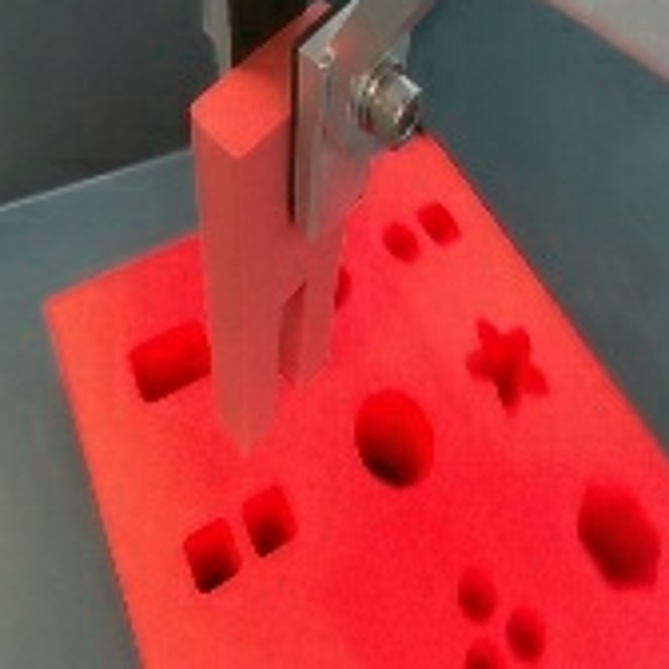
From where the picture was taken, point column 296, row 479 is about 0.261 m away.
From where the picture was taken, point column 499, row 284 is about 0.327 m away.
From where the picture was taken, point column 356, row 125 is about 0.124 m away.
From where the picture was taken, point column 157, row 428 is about 0.260 m away.
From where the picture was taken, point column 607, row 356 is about 0.357 m away.
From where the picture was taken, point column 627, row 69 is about 0.368 m away.
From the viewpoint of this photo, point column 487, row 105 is 0.416 m away.
